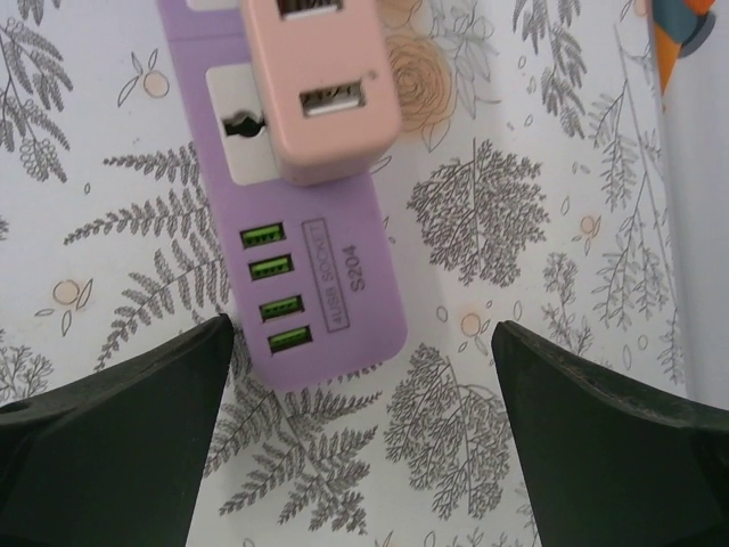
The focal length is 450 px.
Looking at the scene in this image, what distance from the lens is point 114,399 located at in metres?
0.08

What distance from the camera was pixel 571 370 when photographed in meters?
0.10

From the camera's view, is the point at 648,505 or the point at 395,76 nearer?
the point at 648,505

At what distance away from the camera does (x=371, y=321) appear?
0.14 m

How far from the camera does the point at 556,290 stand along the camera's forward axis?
0.20m

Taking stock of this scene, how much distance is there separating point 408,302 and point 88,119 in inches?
4.97

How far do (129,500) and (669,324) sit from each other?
0.762 ft

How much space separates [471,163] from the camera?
18.3 centimetres

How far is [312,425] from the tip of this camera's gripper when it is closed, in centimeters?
4.4

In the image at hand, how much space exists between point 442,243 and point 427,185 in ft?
0.08

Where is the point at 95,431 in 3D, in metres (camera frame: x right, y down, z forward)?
(-0.046, 0.027, 0.074)

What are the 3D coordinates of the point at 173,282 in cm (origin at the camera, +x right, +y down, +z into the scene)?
(-6.5, 0.3, 15.0)

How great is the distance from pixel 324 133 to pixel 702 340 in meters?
0.24

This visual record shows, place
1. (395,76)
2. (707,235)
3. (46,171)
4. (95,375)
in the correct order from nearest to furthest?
(95,375) < (46,171) < (395,76) < (707,235)

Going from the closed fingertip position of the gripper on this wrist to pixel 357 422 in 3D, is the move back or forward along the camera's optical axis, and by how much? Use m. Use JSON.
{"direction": "forward", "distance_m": 0.019}

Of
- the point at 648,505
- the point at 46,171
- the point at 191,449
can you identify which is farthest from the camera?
the point at 46,171

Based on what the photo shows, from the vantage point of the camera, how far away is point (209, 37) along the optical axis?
4.90 inches

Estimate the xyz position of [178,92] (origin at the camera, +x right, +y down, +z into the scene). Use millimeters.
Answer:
(-64, -61, 151)

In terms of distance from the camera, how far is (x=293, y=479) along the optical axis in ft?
0.53

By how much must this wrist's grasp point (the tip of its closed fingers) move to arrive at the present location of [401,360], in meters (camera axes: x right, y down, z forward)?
(0.015, 0.015, 0.025)

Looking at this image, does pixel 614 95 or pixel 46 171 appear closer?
pixel 46 171

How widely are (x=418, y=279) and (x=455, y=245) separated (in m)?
0.02

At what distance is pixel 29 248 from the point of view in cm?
13.8

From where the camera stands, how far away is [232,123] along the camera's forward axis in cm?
12.7

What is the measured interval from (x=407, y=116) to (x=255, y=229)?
0.270 feet

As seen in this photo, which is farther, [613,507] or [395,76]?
[395,76]

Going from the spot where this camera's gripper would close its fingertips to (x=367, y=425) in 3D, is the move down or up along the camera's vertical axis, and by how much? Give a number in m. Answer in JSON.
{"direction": "down", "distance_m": 0.039}
